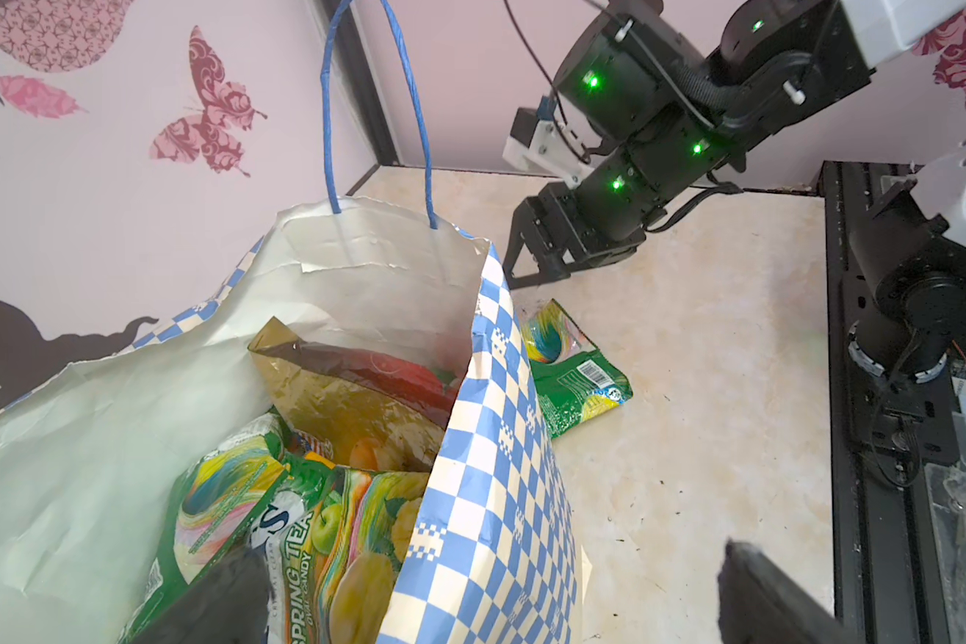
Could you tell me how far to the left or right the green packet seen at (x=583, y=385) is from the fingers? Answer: 9.5 centimetres right to line up with the green packet seen at (x=583, y=385).
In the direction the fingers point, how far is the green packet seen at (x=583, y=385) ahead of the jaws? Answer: That'd be 32.3 centimetres.
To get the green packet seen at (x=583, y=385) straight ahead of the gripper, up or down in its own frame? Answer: For pointing at the green packet seen at (x=583, y=385), the required vertical shift in the gripper frame is down.
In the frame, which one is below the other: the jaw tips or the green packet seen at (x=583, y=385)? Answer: The jaw tips appear below the green packet seen at (x=583, y=385) in the frame.
